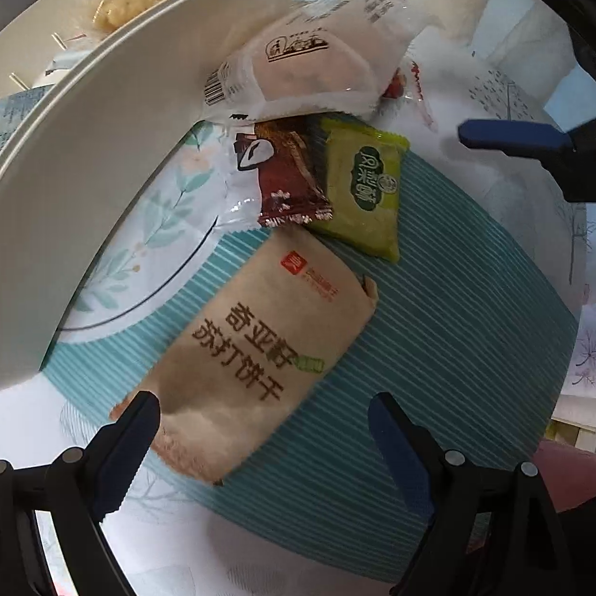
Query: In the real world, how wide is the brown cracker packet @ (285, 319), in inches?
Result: 2.3in
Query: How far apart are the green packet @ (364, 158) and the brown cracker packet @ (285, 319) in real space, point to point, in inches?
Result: 3.5in
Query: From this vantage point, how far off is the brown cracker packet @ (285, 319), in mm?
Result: 123mm
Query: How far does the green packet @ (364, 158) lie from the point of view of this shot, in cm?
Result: 12.3cm
